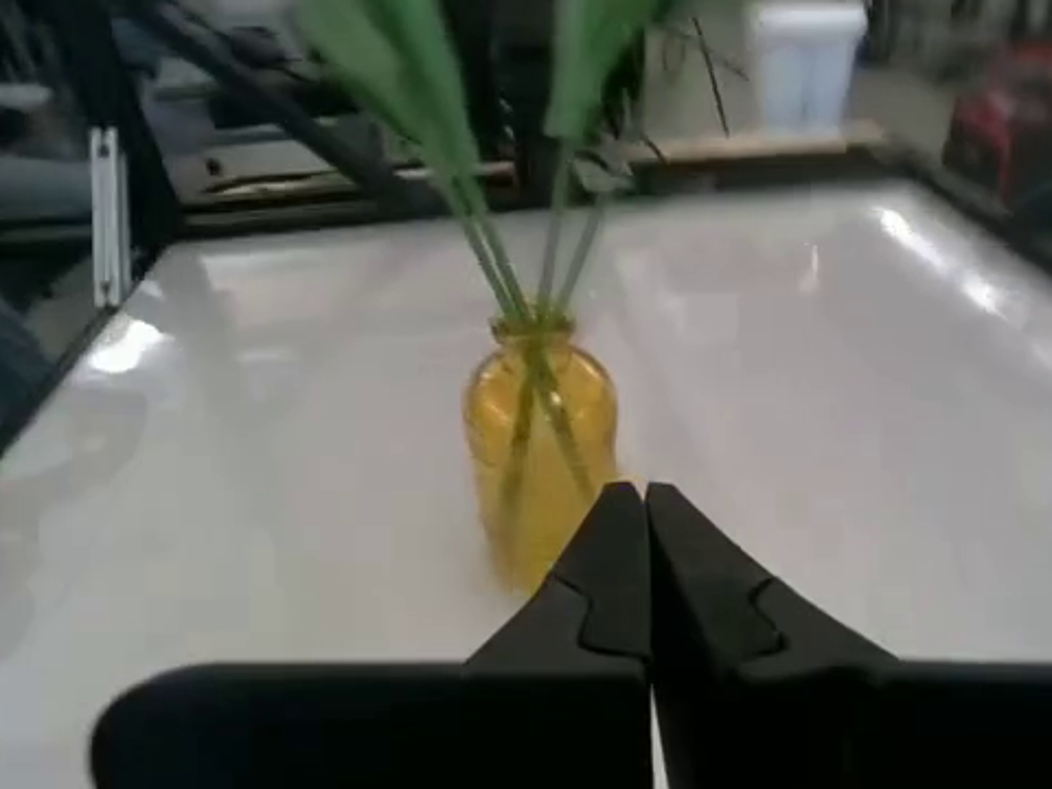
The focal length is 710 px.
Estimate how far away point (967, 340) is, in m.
0.474
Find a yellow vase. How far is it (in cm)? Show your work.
Position in the image: (538, 395)
Endpoints: (472, 456), (614, 456)
Size in pixels = 614 - 472 = 142 px
True size ≈ 6.2 cm
Depth = focal length × true size / size in pixels = 710 × 6.2 / 142 = 31.0 cm
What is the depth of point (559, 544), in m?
0.314
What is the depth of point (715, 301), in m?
0.531
